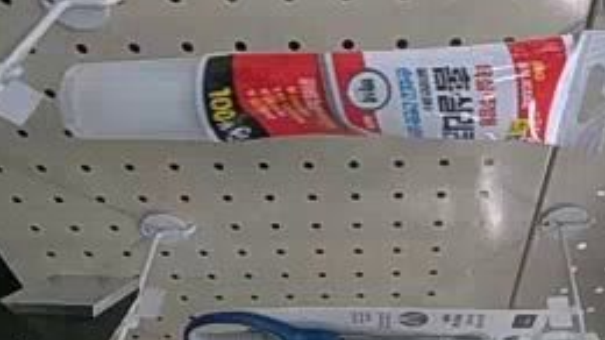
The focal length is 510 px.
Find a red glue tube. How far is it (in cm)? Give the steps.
Pixel: (496, 91)
Edge pixels: (61, 89), (585, 89)
Apparent span = 585 - 61 = 524 px
True span ~ 19.4 cm
Depth = focal length * true span / apparent span = 510 * 19.4 / 524 = 18.9 cm
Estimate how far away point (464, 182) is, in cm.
33.4
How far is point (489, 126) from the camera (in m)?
0.186
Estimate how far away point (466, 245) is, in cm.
37.4
